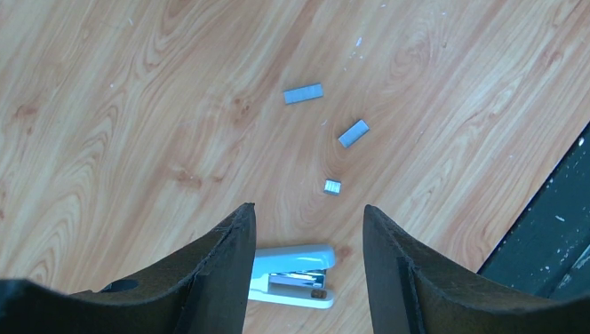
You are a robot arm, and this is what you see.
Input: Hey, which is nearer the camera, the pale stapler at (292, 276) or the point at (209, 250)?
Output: point at (209, 250)
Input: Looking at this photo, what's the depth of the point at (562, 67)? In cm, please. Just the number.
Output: 32.6
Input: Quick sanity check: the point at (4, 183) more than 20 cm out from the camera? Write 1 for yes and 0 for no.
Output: 1
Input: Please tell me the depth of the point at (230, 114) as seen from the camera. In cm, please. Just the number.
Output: 37.1
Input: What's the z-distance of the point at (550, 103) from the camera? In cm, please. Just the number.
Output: 33.0
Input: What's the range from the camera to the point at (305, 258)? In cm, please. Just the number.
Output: 34.8
